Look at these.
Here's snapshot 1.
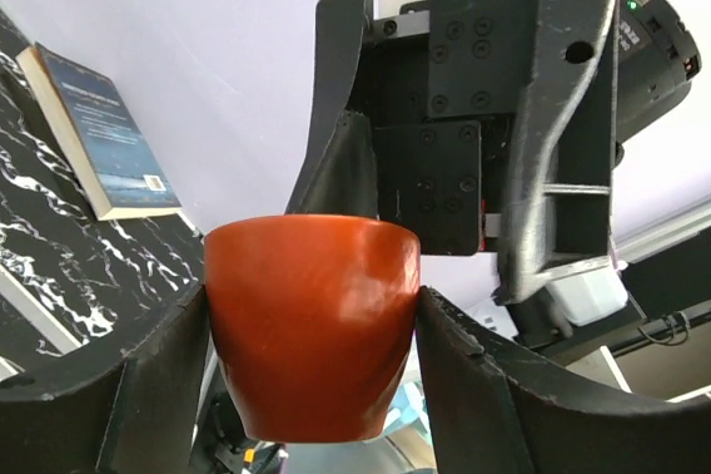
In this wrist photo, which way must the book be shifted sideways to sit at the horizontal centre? right
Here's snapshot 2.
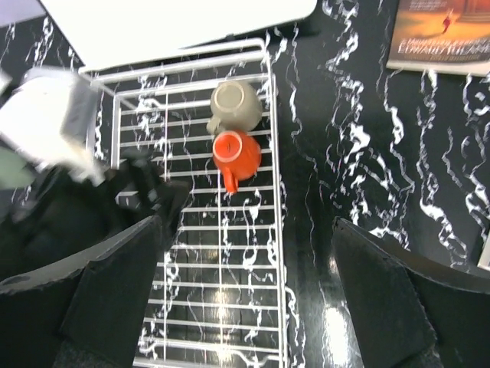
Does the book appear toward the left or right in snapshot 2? right
